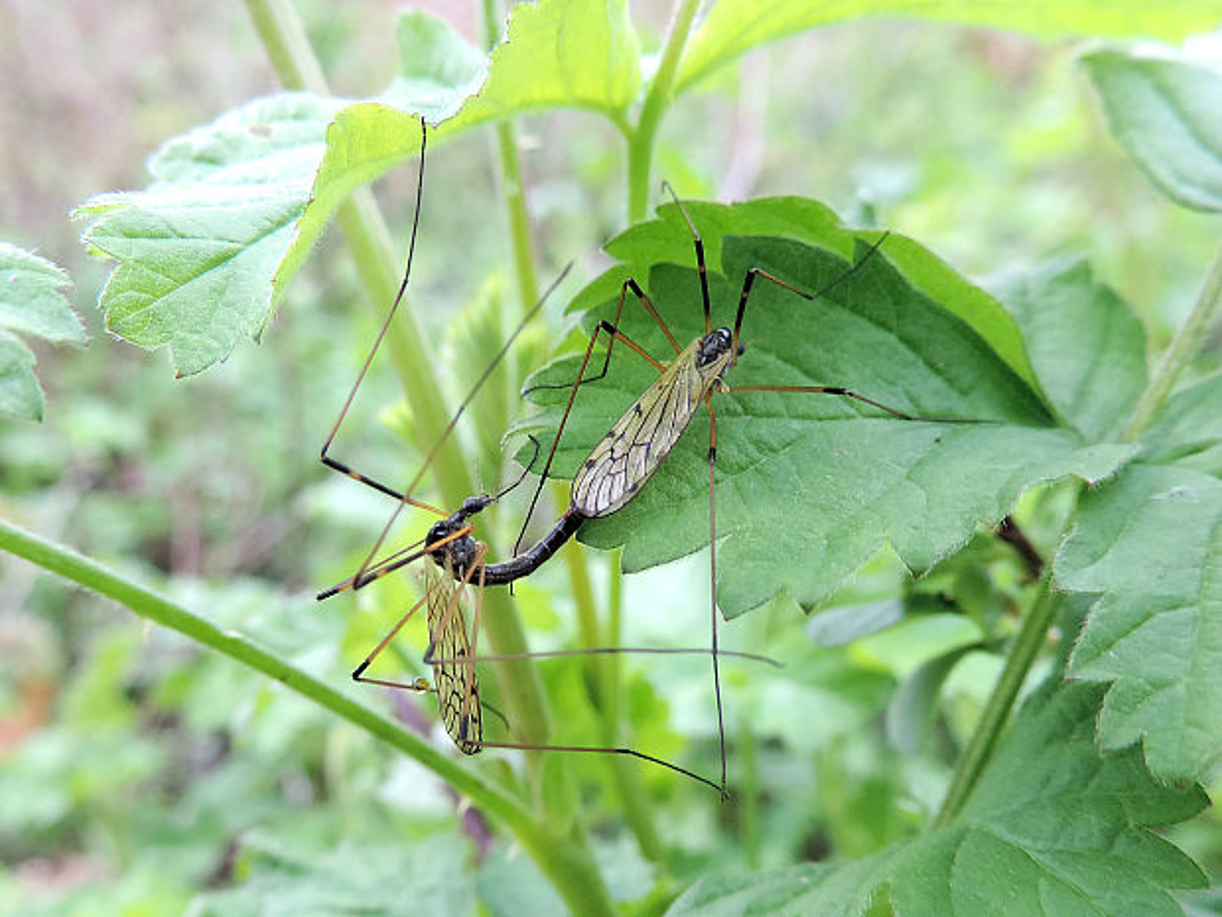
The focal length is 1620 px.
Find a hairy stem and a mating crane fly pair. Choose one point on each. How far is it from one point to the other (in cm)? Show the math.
Hairy stem: at (1002, 699), depth: about 8.6 cm
Mating crane fly pair: at (590, 493), depth: about 8.5 cm
Offset in the image plane: about 2.4 cm
Depth offset = 8.6 - 8.5 = 0.1 cm
Straight-line distance = sqrt(offset in the image plane^2 + depth offset^2) = sqrt(2.4^2 + 0.1^2) = 2.4 cm
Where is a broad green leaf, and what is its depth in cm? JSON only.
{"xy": [818, 444], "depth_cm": 8.5}
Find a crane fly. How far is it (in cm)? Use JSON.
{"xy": [460, 574], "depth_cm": 9.3}
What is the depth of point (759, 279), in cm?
8.7
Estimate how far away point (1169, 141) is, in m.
0.097
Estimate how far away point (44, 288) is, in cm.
7.5
